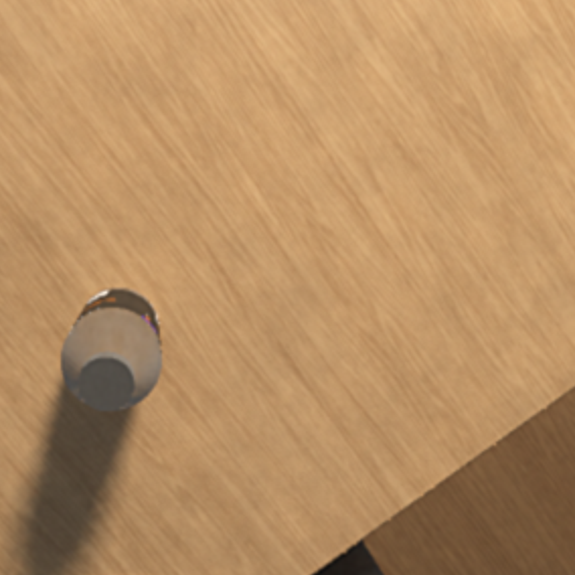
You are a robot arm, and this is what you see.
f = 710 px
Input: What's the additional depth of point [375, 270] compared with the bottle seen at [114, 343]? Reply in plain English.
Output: Compared with the bottle seen at [114, 343], point [375, 270] is farther from the lens by 17.6 centimetres.
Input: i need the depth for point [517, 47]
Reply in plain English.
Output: The camera is separated from point [517, 47] by 56.6 centimetres.
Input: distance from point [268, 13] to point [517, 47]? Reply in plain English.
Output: A straight line from point [268, 13] to point [517, 47] would be 18.5 centimetres long.
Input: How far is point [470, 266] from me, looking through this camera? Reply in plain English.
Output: The camera depth at point [470, 266] is 58.1 centimetres.
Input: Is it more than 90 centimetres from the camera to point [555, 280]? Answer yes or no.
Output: no
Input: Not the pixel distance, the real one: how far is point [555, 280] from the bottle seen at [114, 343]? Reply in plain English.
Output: Between point [555, 280] and the bottle seen at [114, 343], the distance is 36.8 centimetres.
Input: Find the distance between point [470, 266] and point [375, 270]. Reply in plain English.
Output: The Euclidean distance from point [470, 266] to point [375, 270] measures 7.5 centimetres.
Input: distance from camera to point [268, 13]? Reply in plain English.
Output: The distance between the lens and point [268, 13] is 52.8 centimetres.
